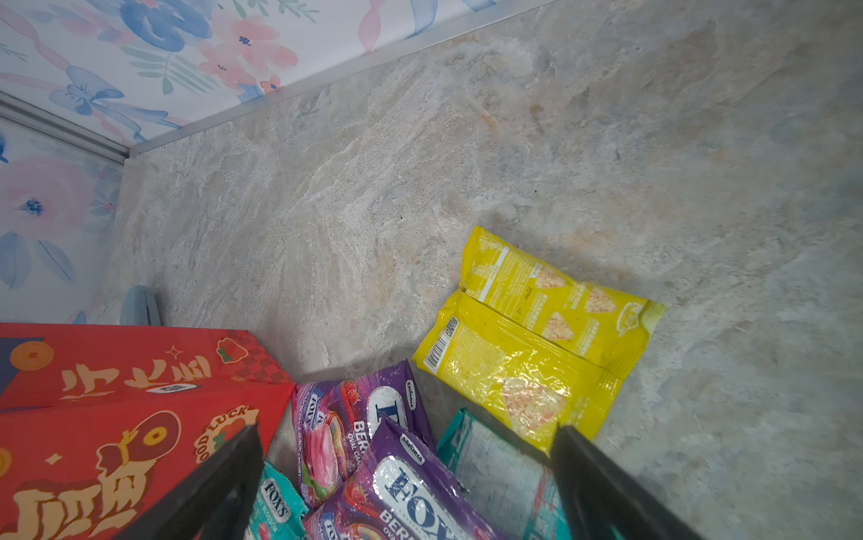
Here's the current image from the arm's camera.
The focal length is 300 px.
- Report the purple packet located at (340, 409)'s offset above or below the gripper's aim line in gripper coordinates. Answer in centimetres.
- 14.7 centimetres down
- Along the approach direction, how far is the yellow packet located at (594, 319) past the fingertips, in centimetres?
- roughly 11.0 centimetres
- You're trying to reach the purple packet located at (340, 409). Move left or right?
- left
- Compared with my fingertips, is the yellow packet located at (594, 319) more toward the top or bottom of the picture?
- top
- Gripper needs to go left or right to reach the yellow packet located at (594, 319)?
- right
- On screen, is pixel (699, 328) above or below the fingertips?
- above
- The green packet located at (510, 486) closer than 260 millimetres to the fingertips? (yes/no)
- yes
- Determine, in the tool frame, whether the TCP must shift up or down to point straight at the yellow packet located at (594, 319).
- down
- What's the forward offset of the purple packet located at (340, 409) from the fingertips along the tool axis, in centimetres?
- roughly 13.6 centimetres
